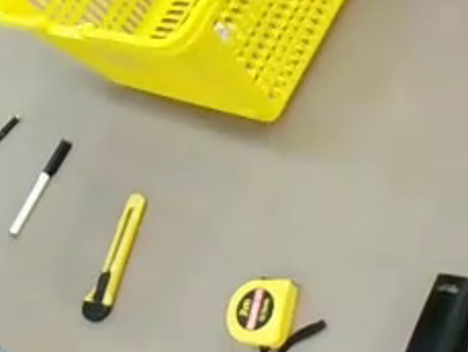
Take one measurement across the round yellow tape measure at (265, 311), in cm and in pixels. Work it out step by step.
Physical span ≈ 6.7 cm
Endpoints: (246, 285), (290, 346)
Span in the image = sqrt((290 - 246)^2 + (346 - 285)^2) = 75 px
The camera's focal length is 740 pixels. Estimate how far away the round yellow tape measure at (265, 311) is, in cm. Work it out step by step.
Distance = focal length * physical span / span in the image = 740 * 6.7 / 75 = 66.1 cm
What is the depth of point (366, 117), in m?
0.704
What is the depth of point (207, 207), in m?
0.751
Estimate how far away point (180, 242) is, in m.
0.745
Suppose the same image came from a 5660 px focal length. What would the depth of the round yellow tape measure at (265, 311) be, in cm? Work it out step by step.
Distance = focal length * physical span / span in the image = 5660 * 6.7 / 75 = 505.6 cm
